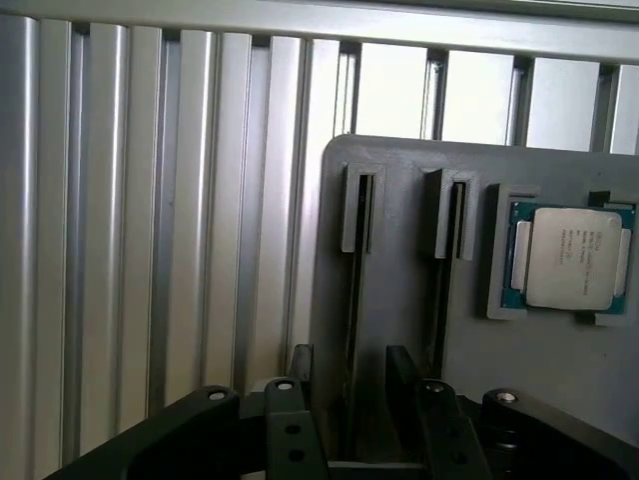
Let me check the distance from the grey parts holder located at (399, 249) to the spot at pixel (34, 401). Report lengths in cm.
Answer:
18.8 centimetres
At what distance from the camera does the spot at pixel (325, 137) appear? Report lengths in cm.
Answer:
18.1 centimetres
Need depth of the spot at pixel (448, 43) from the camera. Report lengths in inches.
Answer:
7.0 inches
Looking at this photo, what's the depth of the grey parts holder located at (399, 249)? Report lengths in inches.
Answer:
6.9 inches
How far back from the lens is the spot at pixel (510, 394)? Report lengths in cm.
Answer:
10.3 centimetres
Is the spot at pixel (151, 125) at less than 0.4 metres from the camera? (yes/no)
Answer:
yes
